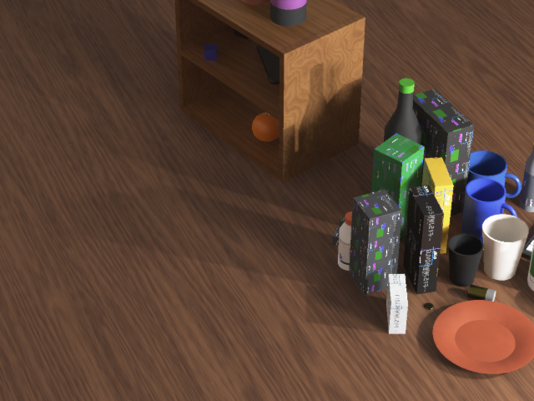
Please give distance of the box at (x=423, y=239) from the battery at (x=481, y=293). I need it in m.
0.17 m.
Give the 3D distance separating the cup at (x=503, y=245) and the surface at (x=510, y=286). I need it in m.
0.10 m.
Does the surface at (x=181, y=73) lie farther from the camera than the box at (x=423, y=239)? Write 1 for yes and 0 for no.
1
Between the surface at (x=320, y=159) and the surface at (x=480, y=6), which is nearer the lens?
The surface at (x=320, y=159).
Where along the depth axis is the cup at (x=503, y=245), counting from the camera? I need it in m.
2.60 m.
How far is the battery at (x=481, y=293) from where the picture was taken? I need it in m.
2.61 m.
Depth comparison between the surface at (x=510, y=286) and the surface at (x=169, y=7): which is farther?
The surface at (x=169, y=7).
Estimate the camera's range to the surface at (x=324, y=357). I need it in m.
2.50 m.
